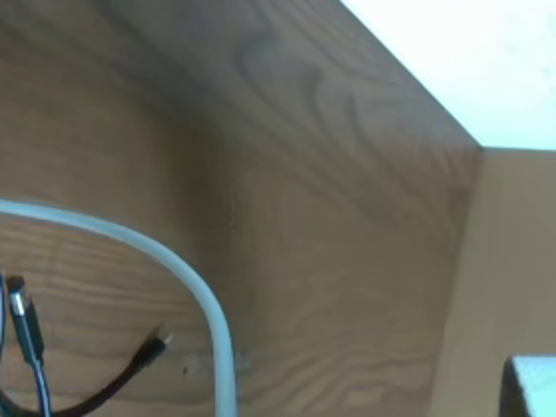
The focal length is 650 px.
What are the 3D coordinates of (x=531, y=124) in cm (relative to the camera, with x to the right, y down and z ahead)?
(29.8, -9.8, 79.5)

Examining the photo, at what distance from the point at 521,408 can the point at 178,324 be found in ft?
1.186

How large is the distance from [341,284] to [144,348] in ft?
0.862

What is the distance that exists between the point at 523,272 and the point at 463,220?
0.102 metres

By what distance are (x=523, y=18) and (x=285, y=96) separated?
0.201 m

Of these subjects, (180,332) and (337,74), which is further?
(337,74)

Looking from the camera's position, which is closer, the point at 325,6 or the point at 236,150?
the point at 236,150

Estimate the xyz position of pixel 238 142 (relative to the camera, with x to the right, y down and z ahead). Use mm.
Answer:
(-29, -47, 463)

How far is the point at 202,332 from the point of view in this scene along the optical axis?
45.3cm

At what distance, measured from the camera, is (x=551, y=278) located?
843 millimetres

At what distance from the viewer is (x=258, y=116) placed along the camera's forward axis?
0.478 meters

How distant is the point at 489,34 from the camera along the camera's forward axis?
57.6cm

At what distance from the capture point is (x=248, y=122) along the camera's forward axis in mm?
469

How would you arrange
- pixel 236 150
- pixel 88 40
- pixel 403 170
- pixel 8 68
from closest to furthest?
pixel 8 68 < pixel 88 40 < pixel 236 150 < pixel 403 170

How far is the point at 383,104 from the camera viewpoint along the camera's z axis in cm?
65.5

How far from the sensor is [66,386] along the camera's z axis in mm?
354

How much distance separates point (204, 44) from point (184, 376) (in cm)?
22.3

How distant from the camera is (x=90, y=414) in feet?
1.223

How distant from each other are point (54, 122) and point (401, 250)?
48.7cm

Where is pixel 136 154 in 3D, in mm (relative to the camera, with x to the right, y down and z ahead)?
(-85, -32, 381)

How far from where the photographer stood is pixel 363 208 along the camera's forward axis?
64.4 cm

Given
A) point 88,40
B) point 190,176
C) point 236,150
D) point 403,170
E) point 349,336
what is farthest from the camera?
point 403,170
